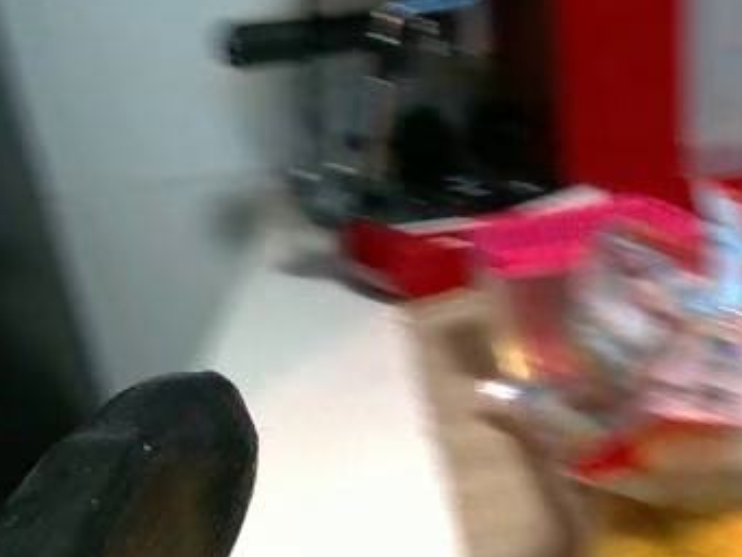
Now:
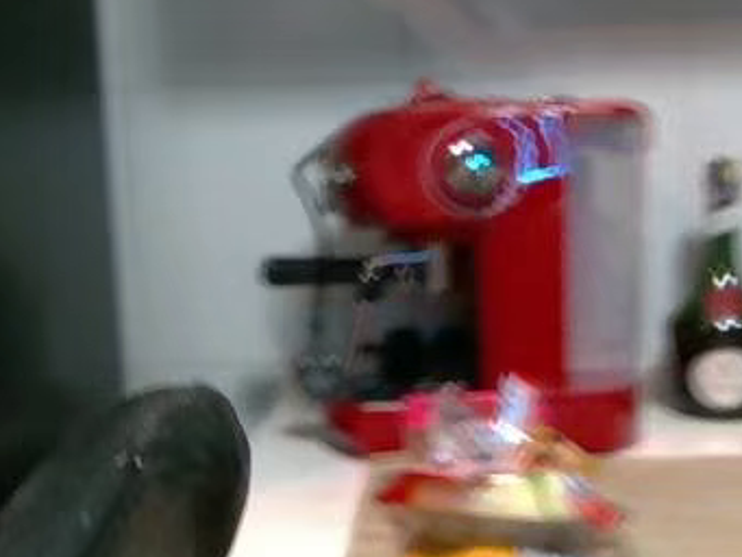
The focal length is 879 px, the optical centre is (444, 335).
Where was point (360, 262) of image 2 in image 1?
[361, 18]
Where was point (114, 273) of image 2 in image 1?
[9, 74]
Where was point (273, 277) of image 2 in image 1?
[236, 51]
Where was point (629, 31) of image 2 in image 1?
out of view
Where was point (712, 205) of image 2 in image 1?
out of view
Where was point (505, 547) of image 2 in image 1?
out of view
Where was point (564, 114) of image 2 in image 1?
out of view
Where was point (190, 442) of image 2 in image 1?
on the gripper
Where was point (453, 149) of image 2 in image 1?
out of view
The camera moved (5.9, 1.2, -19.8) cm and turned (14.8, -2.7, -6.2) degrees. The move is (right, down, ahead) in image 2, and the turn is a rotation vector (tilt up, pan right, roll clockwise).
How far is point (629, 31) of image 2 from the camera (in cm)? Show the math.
Match in image 1: out of view, so can't triangulate
Estimated depth ≈ 86.5 cm
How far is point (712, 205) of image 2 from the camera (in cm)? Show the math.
Match in image 1: out of view, so can't triangulate
Estimated depth ≈ 79.9 cm
